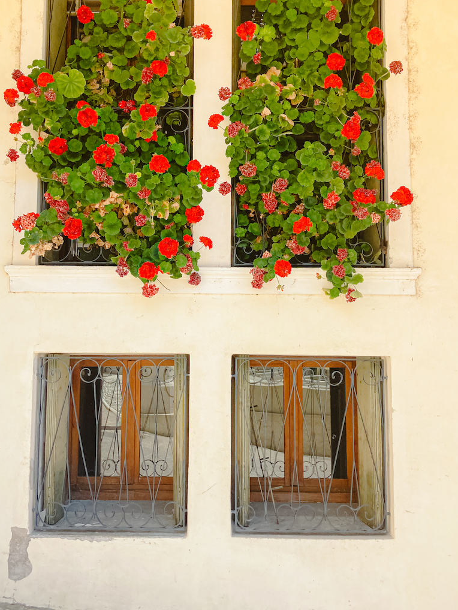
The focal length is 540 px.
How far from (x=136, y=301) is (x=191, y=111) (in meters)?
1.29

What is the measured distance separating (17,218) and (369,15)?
253 cm

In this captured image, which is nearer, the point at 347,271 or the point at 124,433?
the point at 347,271

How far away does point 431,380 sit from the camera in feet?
11.0

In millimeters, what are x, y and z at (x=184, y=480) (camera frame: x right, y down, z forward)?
(-291, 1137, 3464)

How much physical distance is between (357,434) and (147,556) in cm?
165

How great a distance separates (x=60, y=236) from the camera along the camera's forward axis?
322cm

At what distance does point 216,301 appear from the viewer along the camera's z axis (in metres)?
3.32

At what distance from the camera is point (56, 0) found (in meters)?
3.66

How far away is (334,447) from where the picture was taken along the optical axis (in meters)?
3.99

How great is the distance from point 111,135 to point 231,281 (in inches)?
43.5

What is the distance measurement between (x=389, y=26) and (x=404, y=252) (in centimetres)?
144

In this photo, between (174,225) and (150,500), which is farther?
(150,500)

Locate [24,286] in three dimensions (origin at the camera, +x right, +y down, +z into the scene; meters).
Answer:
(-1.27, -0.11, 3.29)

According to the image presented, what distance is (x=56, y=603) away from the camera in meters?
3.20

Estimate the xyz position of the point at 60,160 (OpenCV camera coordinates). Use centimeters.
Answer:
(-102, -88, 320)

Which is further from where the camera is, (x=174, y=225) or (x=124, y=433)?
(x=124, y=433)

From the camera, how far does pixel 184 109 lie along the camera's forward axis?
11.3 ft

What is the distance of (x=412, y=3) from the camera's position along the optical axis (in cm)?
345

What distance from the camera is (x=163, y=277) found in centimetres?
329

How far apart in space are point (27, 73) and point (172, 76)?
97 cm
